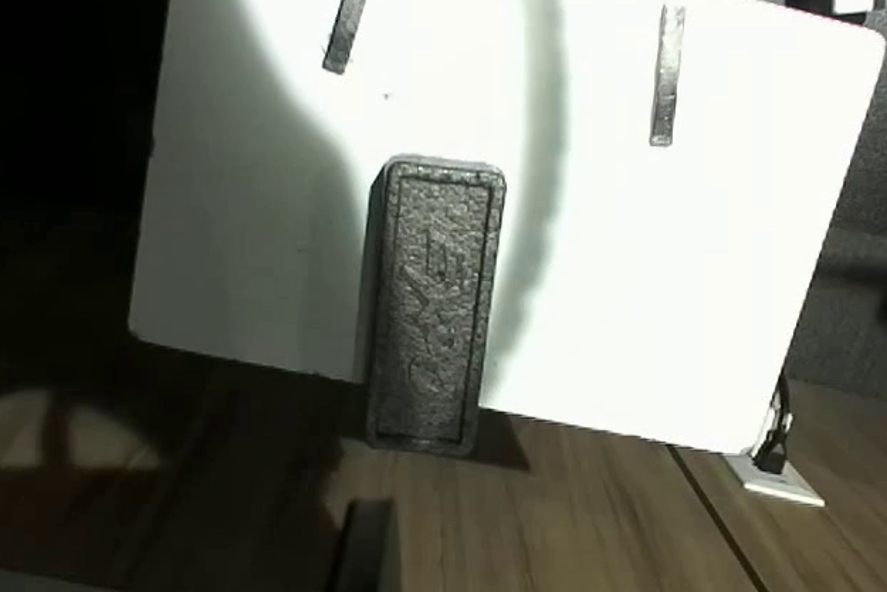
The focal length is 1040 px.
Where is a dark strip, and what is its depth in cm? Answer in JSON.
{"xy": [674, 10], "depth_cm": 43.6}
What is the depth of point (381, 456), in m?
0.801
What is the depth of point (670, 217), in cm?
46.0
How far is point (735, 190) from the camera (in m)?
0.458
